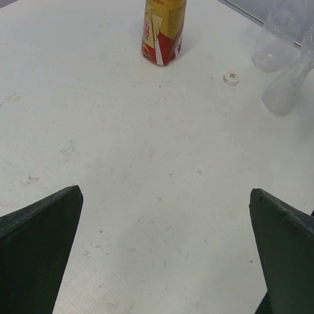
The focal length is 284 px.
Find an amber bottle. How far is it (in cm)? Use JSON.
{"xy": [163, 33], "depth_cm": 48.5}
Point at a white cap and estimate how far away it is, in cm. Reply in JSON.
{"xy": [232, 77], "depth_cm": 54.7}
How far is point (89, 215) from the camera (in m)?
0.395
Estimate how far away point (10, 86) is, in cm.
48.0
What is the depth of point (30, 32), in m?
0.545
